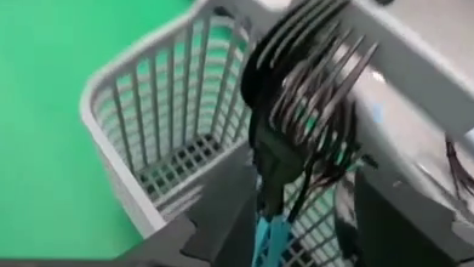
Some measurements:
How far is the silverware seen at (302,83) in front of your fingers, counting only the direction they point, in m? 0.038
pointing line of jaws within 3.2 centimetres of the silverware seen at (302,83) Yes.
